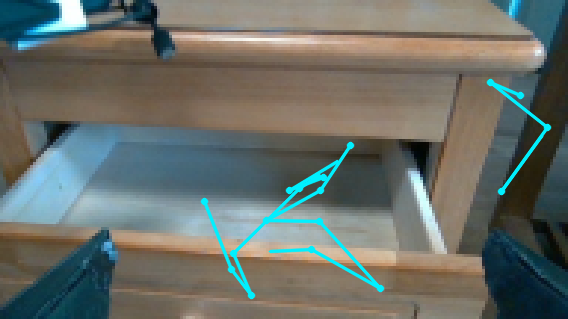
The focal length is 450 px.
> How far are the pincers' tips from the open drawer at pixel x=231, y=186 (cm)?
My estimate: 39.6 centimeters.
